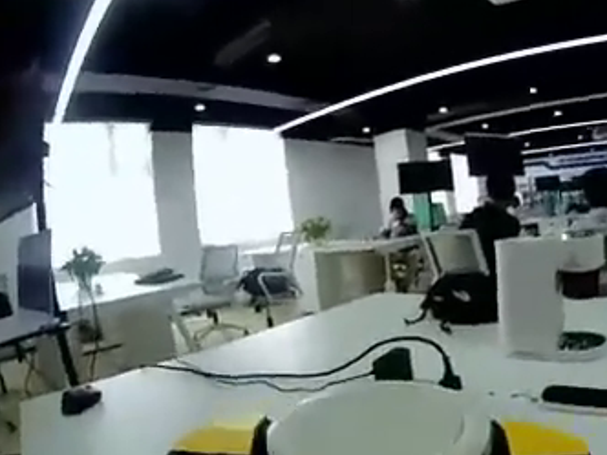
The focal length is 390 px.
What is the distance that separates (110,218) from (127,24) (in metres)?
2.372

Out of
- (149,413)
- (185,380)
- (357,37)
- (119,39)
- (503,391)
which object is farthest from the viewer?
(357,37)

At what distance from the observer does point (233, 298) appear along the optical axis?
340.8 centimetres

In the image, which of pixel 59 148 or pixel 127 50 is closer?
pixel 127 50

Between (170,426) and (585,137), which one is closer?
(170,426)

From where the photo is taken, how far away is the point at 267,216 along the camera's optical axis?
19.731ft

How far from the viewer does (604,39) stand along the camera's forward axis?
275.9 centimetres

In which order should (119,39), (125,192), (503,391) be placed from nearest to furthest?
(503,391) < (119,39) < (125,192)

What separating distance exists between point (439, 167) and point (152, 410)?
13.539ft

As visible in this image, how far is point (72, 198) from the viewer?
4067 mm

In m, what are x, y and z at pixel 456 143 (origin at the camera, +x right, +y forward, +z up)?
(2.471, 5.914, 1.428)

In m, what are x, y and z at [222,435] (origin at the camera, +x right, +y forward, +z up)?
(-0.024, 0.090, -0.054)

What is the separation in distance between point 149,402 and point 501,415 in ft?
1.897

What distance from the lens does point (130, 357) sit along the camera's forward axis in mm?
2646

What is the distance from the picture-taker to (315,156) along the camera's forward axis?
6.384m

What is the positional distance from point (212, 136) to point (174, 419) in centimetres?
547.0

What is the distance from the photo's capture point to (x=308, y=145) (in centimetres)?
636.5

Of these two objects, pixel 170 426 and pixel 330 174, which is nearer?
pixel 170 426

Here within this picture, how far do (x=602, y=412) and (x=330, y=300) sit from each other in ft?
12.535

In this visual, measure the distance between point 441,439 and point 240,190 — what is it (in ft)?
19.189

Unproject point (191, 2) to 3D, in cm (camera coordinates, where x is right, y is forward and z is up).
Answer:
(-107.1, 289.3, 196.4)

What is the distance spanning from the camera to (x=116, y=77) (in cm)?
383.3

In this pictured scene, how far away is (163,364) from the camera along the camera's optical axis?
82.6 centimetres
